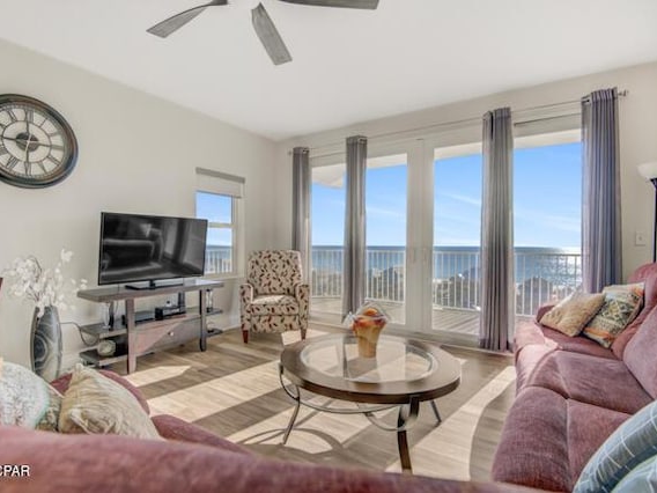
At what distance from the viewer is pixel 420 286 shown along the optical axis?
4.16 meters

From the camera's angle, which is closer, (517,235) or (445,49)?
(445,49)

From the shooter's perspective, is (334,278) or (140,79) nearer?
(140,79)

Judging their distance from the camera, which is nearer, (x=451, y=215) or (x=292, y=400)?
(x=292, y=400)

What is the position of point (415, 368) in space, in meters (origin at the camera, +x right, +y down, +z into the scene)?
(0.48, 0.68, 1.97)

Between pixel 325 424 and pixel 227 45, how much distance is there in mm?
2844

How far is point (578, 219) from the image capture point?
3.45 meters

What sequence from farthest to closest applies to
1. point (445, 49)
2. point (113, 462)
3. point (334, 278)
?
point (334, 278) > point (445, 49) > point (113, 462)

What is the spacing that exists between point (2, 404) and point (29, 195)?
2880mm

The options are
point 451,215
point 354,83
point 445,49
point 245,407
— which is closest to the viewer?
point 245,407

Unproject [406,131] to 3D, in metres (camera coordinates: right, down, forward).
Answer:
(0.92, -1.36, 4.21)

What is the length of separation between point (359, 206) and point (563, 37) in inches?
96.5

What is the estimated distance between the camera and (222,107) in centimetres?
396

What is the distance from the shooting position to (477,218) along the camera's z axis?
3892 mm

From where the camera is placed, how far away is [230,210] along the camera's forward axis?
4.73 metres

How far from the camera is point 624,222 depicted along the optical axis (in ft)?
10.4

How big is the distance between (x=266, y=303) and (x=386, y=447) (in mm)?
2211

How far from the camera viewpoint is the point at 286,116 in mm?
4265

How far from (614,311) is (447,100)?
8.30ft

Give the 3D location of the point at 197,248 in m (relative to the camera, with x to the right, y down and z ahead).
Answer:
(-1.45, 0.02, 3.79)

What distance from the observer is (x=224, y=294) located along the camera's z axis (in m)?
4.52

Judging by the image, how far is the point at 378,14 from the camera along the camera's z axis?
2354mm

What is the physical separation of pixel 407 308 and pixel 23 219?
12.6 feet
